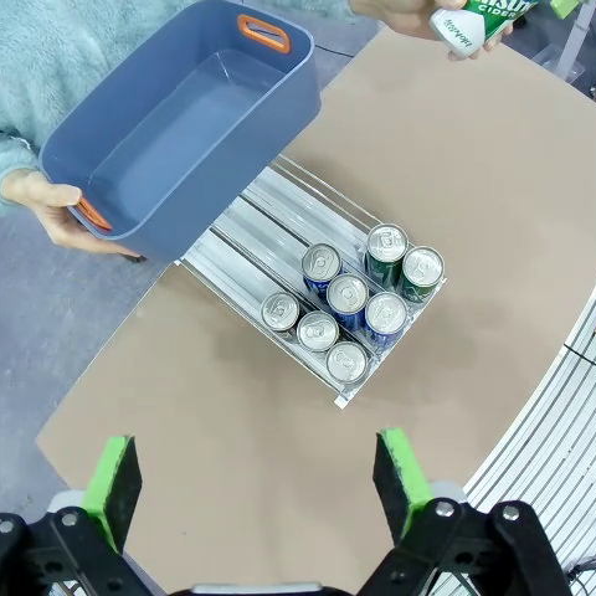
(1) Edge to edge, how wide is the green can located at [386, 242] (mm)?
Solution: 45 mm
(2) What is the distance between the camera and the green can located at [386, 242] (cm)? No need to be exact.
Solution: 54 cm
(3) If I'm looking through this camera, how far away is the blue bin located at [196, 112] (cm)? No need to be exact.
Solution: 53 cm
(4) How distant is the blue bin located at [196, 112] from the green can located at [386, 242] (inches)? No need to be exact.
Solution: 11 in
